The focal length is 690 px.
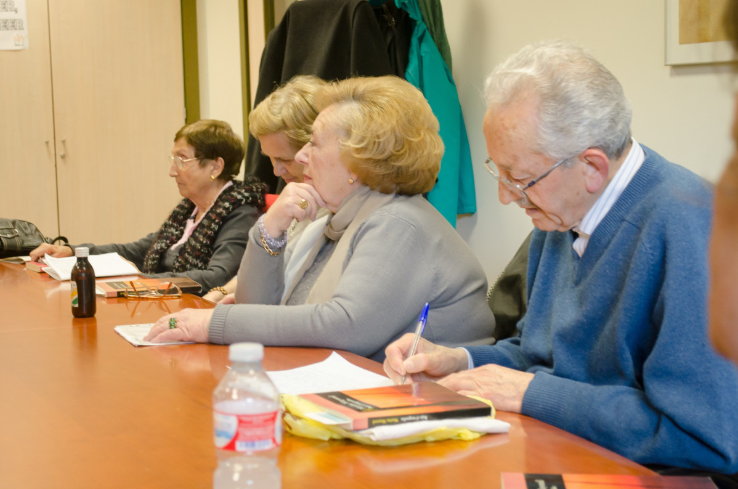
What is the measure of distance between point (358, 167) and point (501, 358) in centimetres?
65

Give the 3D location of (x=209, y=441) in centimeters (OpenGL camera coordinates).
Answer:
(-22, -27, -96)

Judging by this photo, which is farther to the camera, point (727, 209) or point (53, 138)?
point (53, 138)

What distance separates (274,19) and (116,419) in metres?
3.65

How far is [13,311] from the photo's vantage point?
1.95 m

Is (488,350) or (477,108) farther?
(477,108)

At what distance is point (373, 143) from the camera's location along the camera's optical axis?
1.82 meters

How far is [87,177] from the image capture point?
14.8 ft

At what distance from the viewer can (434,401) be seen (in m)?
1.00

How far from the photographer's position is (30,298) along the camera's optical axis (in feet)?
7.08

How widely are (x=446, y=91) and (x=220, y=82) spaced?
2292 mm

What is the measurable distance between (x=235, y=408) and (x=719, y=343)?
0.45 meters

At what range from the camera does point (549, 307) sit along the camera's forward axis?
1439mm

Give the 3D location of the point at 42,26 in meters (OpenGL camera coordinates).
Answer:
(-2.06, 1.38, -4.36)

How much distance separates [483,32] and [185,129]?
138 centimetres

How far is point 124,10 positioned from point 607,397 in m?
4.35

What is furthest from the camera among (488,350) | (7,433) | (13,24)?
(13,24)

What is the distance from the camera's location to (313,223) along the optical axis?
6.93 feet

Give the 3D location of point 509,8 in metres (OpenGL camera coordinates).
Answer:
(0.54, 0.91, -2.66)

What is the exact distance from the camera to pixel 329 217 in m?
2.04

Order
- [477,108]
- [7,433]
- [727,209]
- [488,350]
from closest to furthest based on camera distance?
1. [727,209]
2. [7,433]
3. [488,350]
4. [477,108]

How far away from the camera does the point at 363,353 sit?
1.53m

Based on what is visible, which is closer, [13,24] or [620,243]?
[620,243]
